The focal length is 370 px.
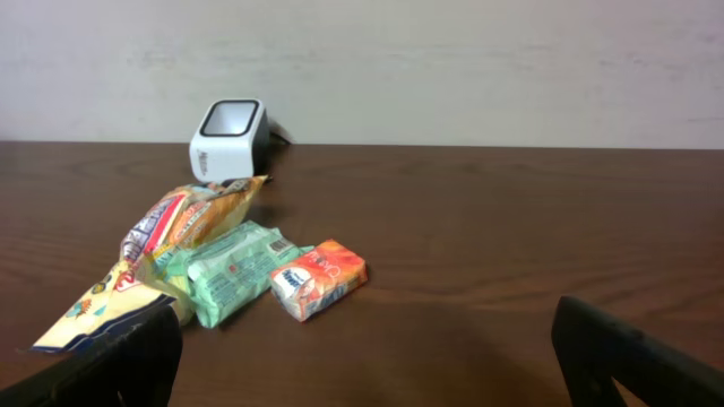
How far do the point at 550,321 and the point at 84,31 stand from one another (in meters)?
0.743

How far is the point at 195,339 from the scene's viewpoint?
0.289 metres

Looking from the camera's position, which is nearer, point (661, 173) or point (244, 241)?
point (244, 241)

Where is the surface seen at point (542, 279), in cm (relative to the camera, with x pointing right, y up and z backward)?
(16.6, -7.1, -33.1)

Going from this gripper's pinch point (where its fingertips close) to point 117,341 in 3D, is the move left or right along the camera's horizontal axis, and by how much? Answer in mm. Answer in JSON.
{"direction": "left", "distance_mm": 49}

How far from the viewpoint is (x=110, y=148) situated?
2.083ft

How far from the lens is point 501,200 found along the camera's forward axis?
44.7 centimetres

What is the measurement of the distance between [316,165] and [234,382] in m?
0.346

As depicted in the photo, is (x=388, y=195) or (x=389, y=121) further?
(x=389, y=121)

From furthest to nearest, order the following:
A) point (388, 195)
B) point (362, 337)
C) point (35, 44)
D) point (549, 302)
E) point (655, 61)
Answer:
1. point (35, 44)
2. point (655, 61)
3. point (388, 195)
4. point (549, 302)
5. point (362, 337)

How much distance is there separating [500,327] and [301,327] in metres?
0.158

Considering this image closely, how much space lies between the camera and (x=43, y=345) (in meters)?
0.267

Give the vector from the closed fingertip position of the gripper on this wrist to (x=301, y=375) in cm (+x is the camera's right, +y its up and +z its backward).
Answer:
(-4.0, -8.8, -16.4)

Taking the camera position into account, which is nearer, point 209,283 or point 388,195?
point 209,283

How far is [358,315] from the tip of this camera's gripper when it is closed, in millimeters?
218

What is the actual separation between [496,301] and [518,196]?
0.189 m

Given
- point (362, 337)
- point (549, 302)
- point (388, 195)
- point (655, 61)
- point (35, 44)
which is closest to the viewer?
point (362, 337)

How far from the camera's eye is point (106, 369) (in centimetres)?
6.8

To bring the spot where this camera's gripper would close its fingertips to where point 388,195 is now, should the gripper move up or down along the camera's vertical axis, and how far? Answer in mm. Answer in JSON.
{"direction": "up", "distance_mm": 44}

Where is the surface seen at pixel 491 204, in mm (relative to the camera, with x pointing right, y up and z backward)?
(160, -3, -443)

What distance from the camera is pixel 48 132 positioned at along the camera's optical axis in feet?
2.193

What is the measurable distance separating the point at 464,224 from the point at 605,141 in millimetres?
342

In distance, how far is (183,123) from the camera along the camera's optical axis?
24.91 inches

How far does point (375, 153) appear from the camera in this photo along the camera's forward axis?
0.582 metres

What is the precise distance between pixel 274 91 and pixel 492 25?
1.114 ft

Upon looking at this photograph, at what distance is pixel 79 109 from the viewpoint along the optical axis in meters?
0.638

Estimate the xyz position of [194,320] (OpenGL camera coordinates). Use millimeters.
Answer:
(-137, -99, -305)
